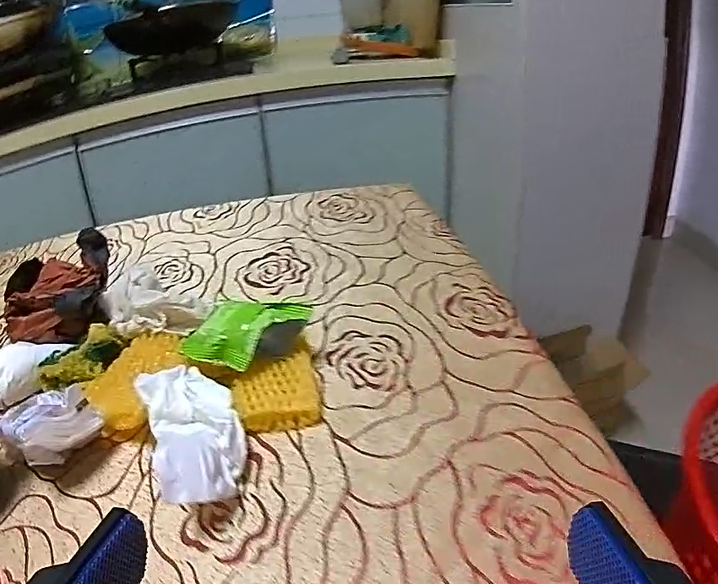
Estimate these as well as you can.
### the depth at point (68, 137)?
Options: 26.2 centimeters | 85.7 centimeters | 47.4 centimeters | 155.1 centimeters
85.7 centimeters

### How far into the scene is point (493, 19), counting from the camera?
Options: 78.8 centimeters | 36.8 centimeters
78.8 centimeters

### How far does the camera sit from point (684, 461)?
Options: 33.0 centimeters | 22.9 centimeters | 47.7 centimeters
22.9 centimeters

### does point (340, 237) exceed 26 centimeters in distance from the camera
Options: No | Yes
Yes

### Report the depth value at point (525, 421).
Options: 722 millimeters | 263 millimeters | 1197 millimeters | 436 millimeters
263 millimeters

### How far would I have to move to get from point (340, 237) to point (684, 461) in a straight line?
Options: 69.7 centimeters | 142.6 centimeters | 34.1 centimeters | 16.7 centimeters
34.1 centimeters

